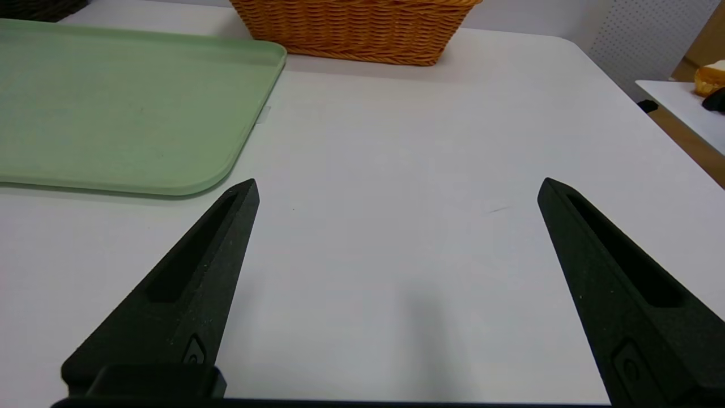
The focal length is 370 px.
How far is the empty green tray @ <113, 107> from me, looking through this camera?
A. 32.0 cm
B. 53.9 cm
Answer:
A
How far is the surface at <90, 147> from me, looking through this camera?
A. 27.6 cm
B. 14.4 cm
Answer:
A
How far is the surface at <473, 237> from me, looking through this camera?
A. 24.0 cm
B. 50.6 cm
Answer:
A
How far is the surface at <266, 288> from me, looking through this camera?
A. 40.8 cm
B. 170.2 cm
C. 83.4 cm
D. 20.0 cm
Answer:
D
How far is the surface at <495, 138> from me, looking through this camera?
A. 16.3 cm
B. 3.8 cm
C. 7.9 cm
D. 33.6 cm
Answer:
D
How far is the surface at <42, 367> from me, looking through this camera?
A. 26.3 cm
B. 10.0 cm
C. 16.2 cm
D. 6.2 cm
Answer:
C
